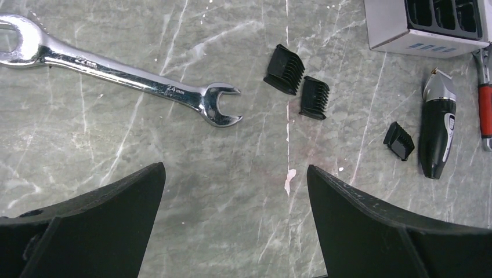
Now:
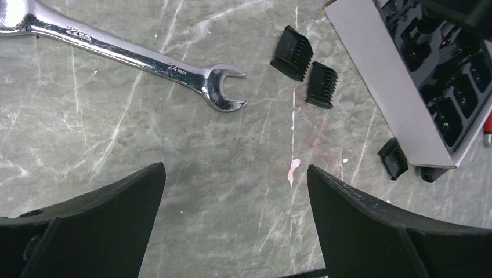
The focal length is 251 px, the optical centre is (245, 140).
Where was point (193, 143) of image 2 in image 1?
[192, 157]
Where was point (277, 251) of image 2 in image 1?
[277, 259]
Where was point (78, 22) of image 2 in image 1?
[86, 52]
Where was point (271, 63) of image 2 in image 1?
[264, 80]
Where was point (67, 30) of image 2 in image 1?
[76, 59]
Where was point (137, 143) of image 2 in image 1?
[140, 159]
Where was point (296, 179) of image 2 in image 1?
[292, 188]
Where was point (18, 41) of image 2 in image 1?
[33, 71]
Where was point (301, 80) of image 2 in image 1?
[294, 94]
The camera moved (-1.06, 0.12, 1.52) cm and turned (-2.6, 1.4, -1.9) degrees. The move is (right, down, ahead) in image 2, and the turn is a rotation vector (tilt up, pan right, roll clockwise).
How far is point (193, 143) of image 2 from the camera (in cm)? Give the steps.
In image 1: (192, 157)
Lens distortion: small
With the camera's turn undone = (192, 157) rotated by (2.6, -1.4, 1.9) degrees = (185, 144)
Parallax in x = 185 - 193 = -8 px, too small to triangulate
Depth by eye ≈ 24.1 cm
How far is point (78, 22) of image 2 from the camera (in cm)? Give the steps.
In image 1: (86, 52)
Lens distortion: small
With the camera's turn undone = (86, 52) rotated by (2.6, -1.4, 1.9) degrees = (78, 32)
Parallax in y = 32 - 22 = 10 px
Pixels from centre = 32 - 140 = -108 px
Depth = (focal length × move down - pixels from centre × move ahead) / parallax = (251 × 0.12 - (-108) × 1.52) / 10 = (30.12 - (-164.16)) / 10 = 194.28 / 10 = 19.4 cm
